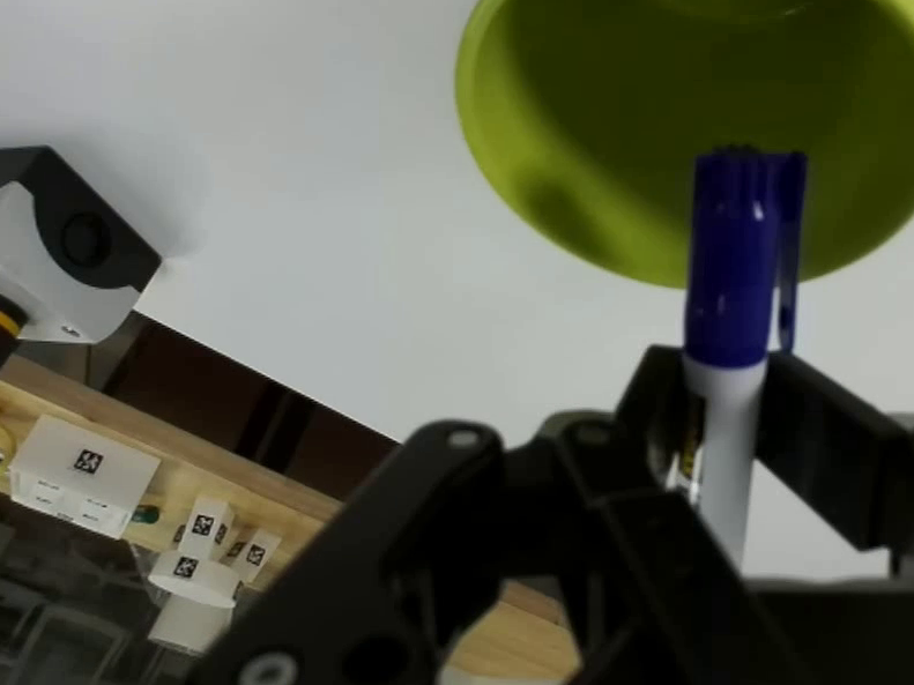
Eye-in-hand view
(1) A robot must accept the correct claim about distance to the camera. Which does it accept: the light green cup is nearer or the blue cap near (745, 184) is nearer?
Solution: the blue cap is nearer
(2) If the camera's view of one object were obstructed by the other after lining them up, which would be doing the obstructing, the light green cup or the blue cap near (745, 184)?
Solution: the blue cap
